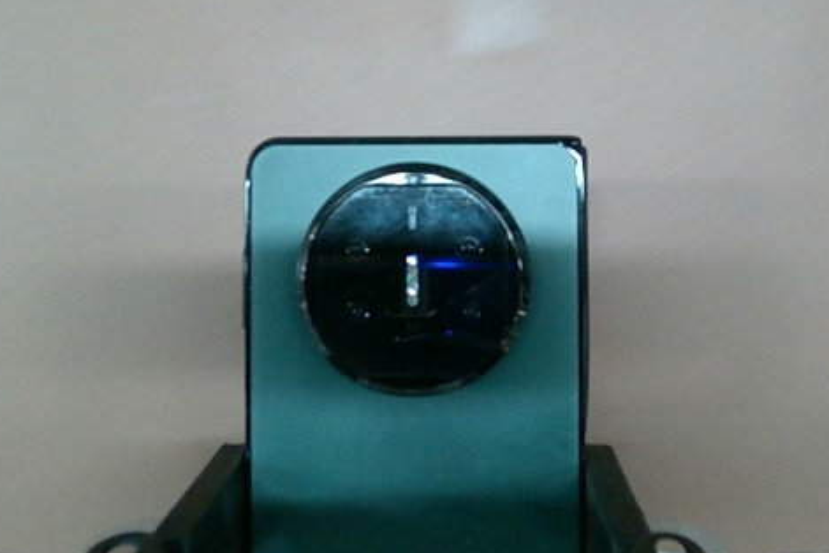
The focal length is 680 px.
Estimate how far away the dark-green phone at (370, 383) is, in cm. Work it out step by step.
True size: about 6.8 cm
Endpoints: (247, 383), (585, 383)
Size in the image = 585 - 247 = 338 px
Depth = focal length * true size / size in the image = 680 * 6.8 / 338 = 13.7 cm
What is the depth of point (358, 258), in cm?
12.8
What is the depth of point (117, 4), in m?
0.200
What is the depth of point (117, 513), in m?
0.205
